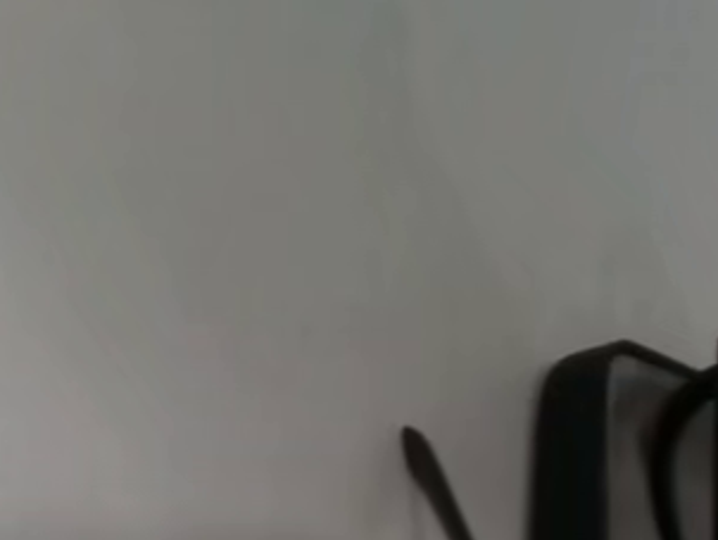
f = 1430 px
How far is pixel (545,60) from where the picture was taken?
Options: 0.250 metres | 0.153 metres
0.250 metres
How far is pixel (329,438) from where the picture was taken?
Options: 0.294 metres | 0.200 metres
0.200 metres
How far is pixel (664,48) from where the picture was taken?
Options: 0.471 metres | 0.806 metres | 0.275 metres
0.275 metres
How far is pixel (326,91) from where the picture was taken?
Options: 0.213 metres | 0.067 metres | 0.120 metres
0.213 metres
